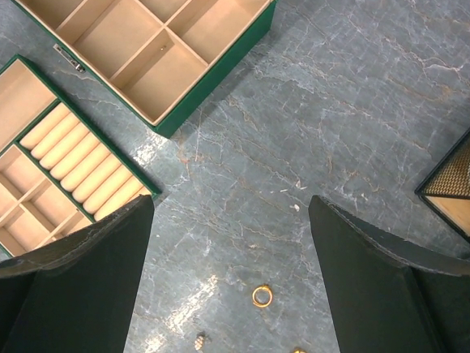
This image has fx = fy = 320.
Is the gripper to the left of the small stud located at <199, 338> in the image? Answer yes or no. no
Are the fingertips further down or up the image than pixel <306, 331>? up
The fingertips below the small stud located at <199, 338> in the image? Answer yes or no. no
